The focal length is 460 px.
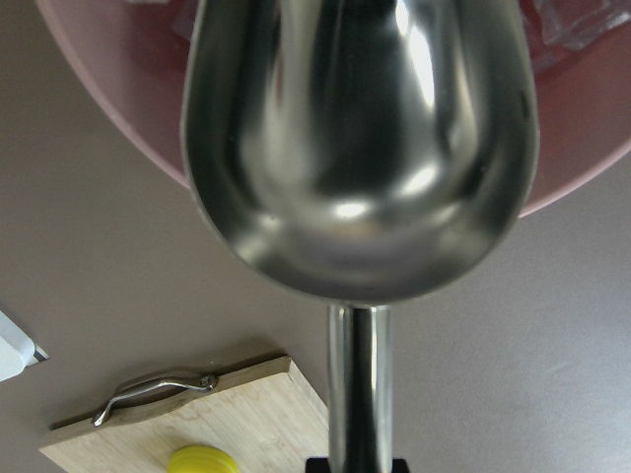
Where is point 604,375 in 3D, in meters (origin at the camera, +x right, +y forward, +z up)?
(0.211, 0.333, -0.104)

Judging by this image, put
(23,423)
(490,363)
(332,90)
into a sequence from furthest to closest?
(23,423) > (490,363) > (332,90)

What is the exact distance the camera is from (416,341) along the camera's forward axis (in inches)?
12.61

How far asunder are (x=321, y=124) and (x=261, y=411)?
28.4cm

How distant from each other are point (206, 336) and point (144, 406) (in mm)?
95

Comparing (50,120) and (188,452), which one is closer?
(50,120)

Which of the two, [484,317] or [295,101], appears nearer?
[295,101]

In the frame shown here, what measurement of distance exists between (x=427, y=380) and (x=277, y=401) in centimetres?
11.3

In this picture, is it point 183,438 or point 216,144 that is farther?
point 183,438

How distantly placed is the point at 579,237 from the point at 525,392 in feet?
0.458

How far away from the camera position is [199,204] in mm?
125

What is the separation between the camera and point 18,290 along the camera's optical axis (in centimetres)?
30.7

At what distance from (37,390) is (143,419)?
0.091 metres

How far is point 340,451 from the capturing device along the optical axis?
113mm

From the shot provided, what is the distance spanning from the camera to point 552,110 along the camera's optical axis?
167 mm

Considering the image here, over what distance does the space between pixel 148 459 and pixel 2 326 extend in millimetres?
159

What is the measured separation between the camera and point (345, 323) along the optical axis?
0.119 metres

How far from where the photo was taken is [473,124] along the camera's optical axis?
0.115 metres

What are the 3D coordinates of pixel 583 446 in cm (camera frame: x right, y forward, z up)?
(22.3, 38.0, -17.8)

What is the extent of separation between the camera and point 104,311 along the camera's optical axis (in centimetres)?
31.5

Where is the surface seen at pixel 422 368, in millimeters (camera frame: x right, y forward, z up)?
(78, 335, -98)

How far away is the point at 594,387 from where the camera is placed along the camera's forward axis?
34.1 cm

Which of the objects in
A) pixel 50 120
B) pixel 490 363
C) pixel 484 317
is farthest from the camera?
pixel 490 363
